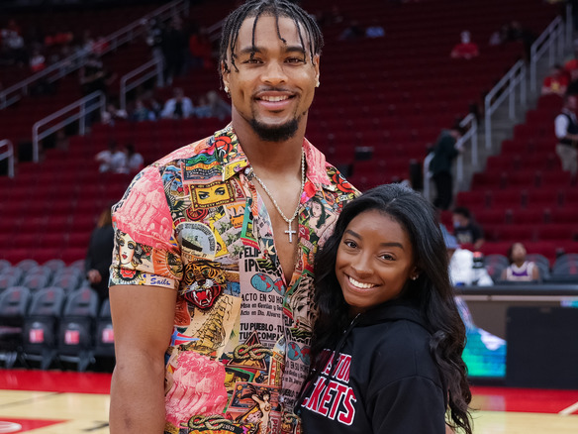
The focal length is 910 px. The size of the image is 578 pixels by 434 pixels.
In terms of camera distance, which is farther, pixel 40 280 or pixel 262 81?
pixel 40 280

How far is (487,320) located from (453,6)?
11.0 m

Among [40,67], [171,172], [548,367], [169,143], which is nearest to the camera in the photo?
[171,172]

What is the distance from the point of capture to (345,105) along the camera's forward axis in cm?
1451

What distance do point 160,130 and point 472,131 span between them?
5219 millimetres

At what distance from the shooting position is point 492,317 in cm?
726

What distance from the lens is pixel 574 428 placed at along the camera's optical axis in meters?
5.44

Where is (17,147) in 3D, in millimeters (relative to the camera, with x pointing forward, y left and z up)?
(16025, 4764, 1224)

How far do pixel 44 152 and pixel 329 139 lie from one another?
5624 mm

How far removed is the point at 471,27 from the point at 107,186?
6.91 meters

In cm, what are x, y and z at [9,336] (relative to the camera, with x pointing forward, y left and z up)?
(911, 279, -119)

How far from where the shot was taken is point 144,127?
49.9ft

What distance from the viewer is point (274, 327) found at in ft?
5.59

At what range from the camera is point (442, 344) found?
1.73 metres

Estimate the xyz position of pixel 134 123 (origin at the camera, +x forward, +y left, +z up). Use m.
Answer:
(15.42, 2.62, 1.59)

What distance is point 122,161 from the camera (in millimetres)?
14126

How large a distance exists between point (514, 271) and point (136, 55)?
12.2 meters

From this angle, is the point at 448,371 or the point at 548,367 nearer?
the point at 448,371

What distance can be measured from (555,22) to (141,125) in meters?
7.12

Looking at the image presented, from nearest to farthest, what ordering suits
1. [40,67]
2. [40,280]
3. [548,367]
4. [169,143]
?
[548,367]
[40,280]
[169,143]
[40,67]

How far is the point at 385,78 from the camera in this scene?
1493cm

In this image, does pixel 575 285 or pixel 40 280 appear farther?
pixel 40 280

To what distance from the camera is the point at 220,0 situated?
20.4 m
